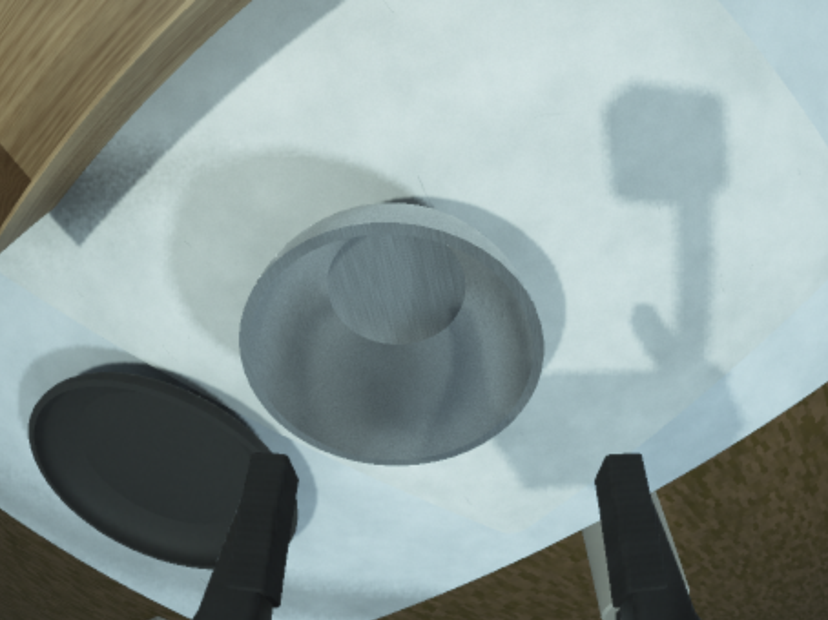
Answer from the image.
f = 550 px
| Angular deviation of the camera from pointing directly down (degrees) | 33 |
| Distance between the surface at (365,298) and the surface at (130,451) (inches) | 8.6 |
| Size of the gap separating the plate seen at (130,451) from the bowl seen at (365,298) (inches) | 2.6 |
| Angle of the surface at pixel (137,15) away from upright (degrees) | 90 |
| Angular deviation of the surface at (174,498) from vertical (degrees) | 90 |
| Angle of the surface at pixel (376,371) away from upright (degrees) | 35 |
